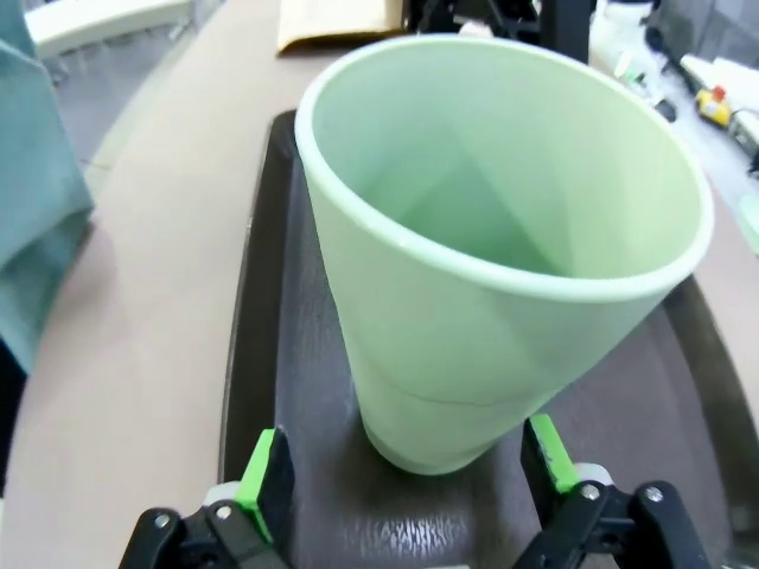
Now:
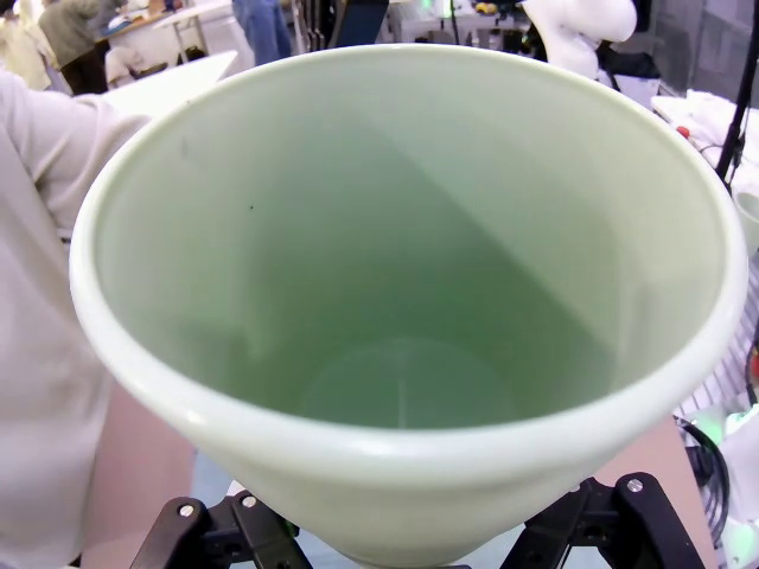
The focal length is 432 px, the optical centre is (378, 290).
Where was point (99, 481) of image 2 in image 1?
[38, 391]
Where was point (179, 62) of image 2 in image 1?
out of view
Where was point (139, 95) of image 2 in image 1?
out of view
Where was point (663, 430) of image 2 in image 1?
out of view
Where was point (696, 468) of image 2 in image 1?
out of view
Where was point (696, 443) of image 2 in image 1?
out of view
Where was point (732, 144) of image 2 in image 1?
out of view
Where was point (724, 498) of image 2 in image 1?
out of view
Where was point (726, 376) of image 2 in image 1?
out of view
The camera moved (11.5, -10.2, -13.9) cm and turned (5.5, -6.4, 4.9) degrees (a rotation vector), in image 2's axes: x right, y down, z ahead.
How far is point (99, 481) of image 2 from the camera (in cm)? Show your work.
In image 1: (38, 391)
Lens distortion: too large to triangulate
Estimated depth ~ 35.2 cm
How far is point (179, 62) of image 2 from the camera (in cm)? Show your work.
In image 1: out of view, so can't triangulate
Estimated depth ~ 351.8 cm
